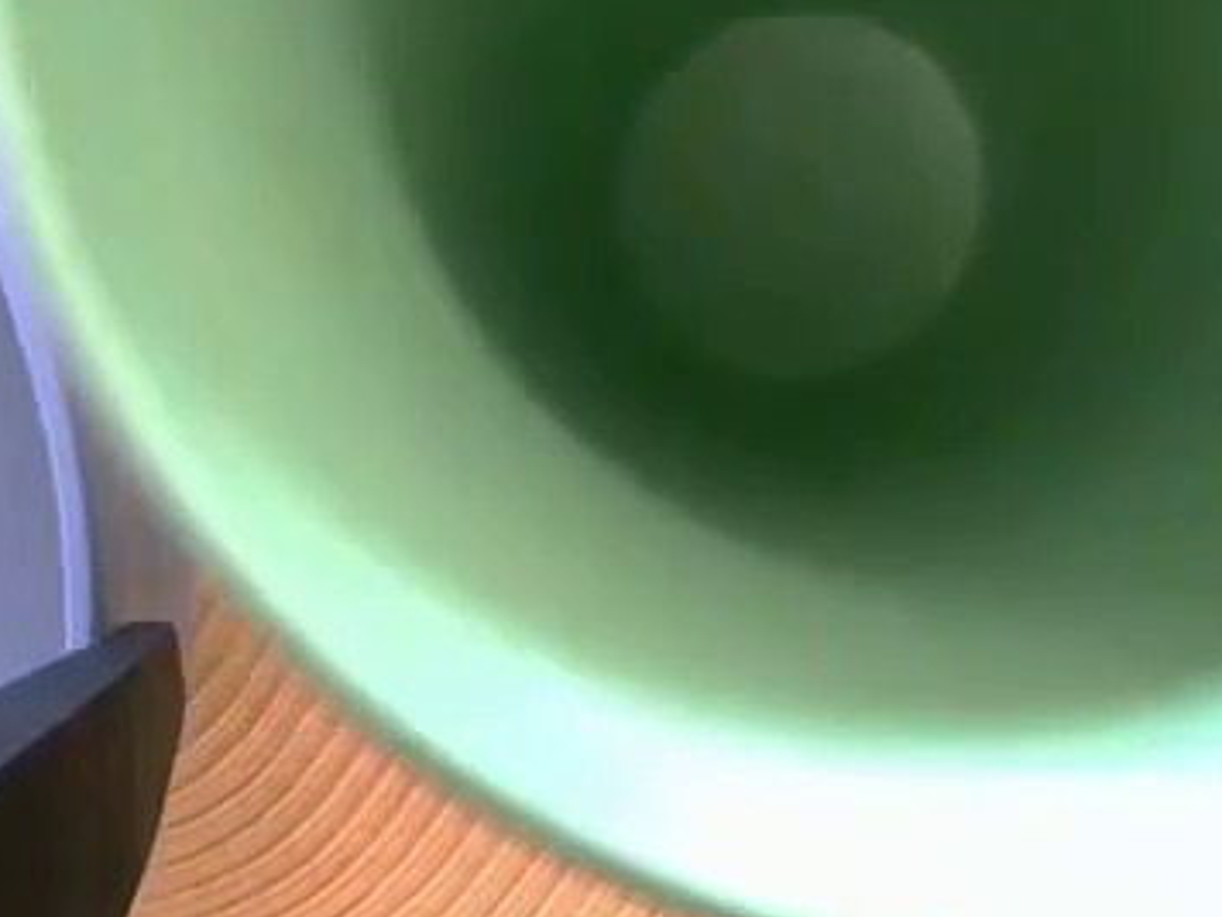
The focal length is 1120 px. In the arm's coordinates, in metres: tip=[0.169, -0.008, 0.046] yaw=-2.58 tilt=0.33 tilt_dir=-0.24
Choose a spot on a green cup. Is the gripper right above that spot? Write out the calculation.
Green cup: pixel (815, 338)
Spot straight below the gripper: (655, 554)
Gap right in the image ≈ 0.021 m
Gap up in the image ≈ 0.032 m
Image right, in the arm's axes = (cos(yaw), sin(yaw)) = (cos(-2.58), sin(-2.58)) = (-0.846, -0.533)
Image up, in the arm's axes = (-sin(yaw), cos(yaw)) = (0.533, -0.846)
Move = gap right × image right + gap up × image up = 0.021 × (-0.846, -0.533) + 0.032 × (0.533, -0.846) = (-0.001, -0.038) m
New position = tip + move = (0.169, -0.008) + (-0.001, -0.038) = (0.168, -0.046) m
Length of the move = √((-0.001)² + (-0.038)²) = 0.038 m
Lined up (within 0.02 m)? 0.038 ≥ 0.02, so no
